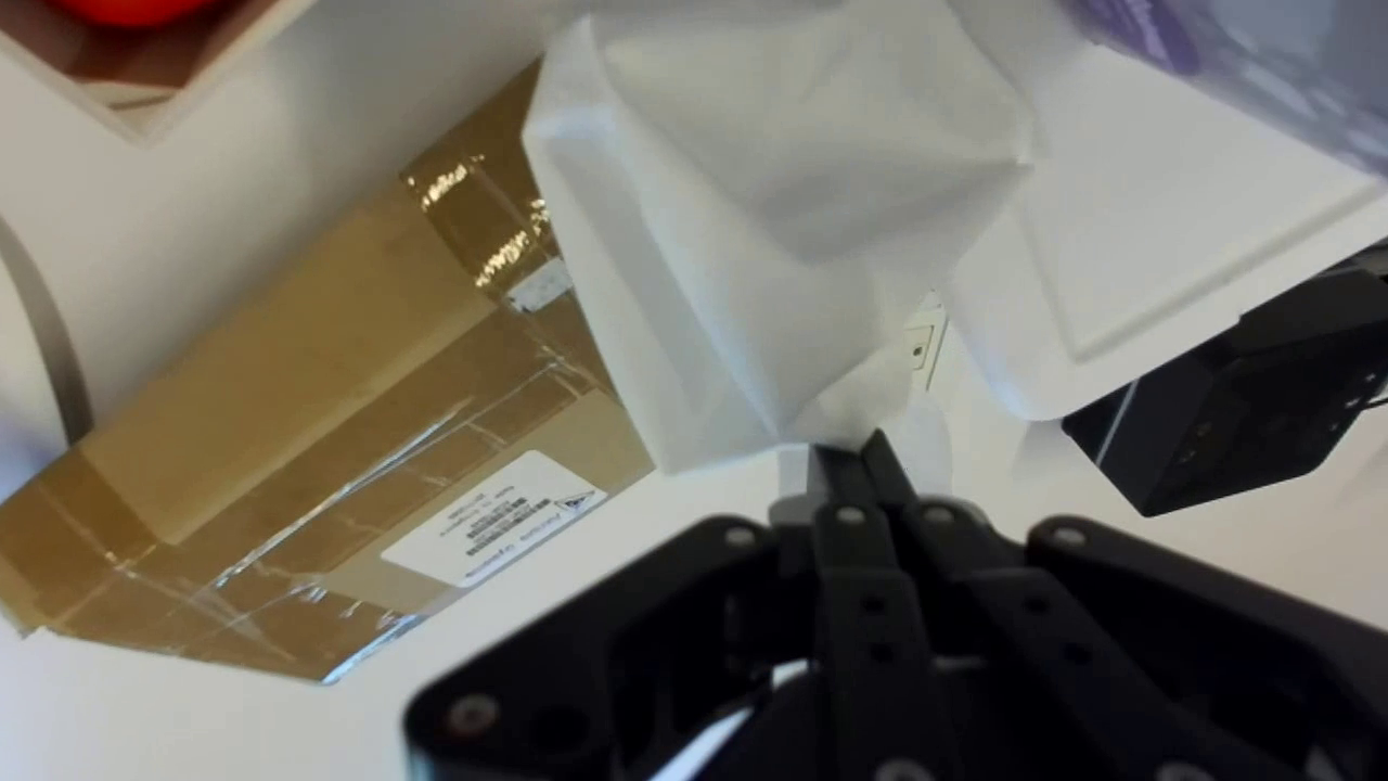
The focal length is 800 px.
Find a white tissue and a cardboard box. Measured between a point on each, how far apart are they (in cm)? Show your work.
White tissue: pixel (778, 142), depth ≈ 15.2 cm
Cardboard box: pixel (209, 538), depth ≈ 26.2 cm
Difference in the image plane ≈ 20.0 cm
Depth difference = 26.2 - 15.2 = 11.0 cm
Distance = sqrt(difference in the image plane^2 + depth difference^2) = sqrt(20.0^2 + 11.0^2) = 22.8 cm
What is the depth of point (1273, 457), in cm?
42.4
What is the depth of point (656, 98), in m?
0.155
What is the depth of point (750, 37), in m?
0.151
